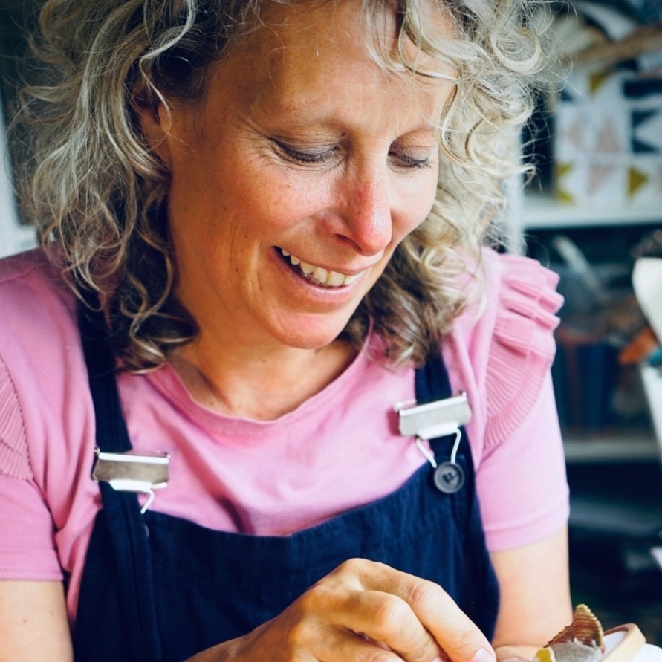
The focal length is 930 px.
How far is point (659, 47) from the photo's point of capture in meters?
2.17

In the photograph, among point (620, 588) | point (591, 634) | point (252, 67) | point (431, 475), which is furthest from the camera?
point (620, 588)

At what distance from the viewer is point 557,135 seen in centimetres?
230

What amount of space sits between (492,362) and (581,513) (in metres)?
0.99

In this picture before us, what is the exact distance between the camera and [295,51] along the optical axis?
34.6 inches

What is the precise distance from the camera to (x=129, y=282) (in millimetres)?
1128

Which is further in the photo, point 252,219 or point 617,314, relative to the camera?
point 617,314

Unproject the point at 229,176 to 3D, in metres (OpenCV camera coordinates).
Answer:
(-0.10, -0.16, 0.94)

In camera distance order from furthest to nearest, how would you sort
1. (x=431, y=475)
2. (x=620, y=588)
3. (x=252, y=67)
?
(x=620, y=588), (x=431, y=475), (x=252, y=67)

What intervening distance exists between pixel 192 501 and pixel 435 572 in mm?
308

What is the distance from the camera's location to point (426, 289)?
3.86ft

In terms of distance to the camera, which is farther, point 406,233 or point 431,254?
point 431,254

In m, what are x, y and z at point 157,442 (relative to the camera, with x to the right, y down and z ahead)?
(-0.20, 0.13, 1.10)

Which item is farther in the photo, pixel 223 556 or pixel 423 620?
pixel 223 556

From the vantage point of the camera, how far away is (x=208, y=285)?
3.55 feet

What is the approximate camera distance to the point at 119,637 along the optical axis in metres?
1.07

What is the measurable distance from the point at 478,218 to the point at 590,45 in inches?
45.5

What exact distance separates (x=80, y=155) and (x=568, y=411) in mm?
1665

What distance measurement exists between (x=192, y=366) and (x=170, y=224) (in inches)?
6.9

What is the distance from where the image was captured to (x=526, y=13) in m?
1.04

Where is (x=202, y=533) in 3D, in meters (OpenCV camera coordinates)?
(-0.15, 0.23, 1.06)

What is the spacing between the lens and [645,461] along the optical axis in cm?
242

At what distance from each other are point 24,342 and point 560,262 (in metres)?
1.66
